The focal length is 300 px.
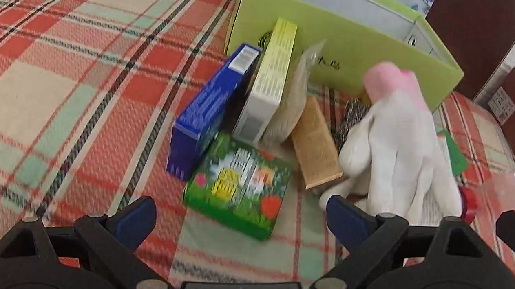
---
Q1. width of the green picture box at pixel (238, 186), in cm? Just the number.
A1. 6.2

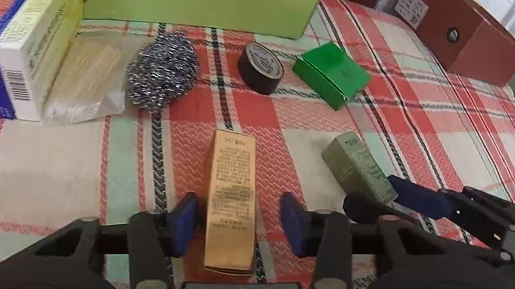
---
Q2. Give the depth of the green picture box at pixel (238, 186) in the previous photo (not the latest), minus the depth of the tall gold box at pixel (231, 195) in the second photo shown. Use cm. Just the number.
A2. 5.9

